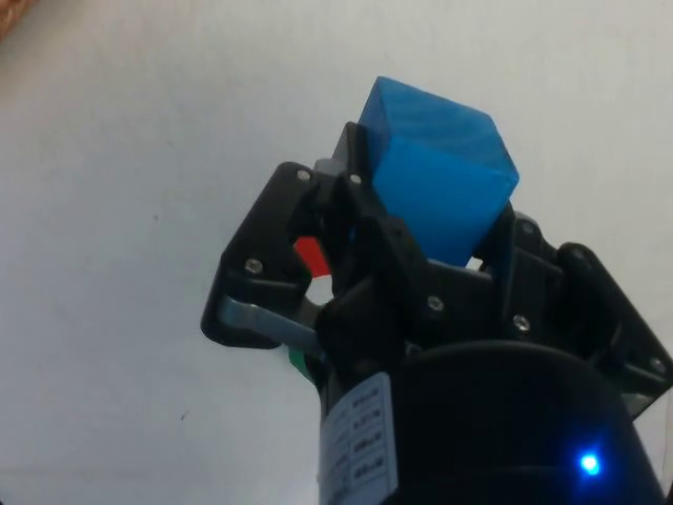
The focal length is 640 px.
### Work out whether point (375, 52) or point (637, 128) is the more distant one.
Point (637, 128) sits farther back.

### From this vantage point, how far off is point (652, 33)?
I'd estimate 50.4 cm.

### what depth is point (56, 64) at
About 45.1 cm.

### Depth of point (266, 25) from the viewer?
45.7 cm or so.

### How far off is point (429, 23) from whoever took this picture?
Its depth is about 47.3 cm.

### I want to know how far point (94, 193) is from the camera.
It's about 51.2 cm away.

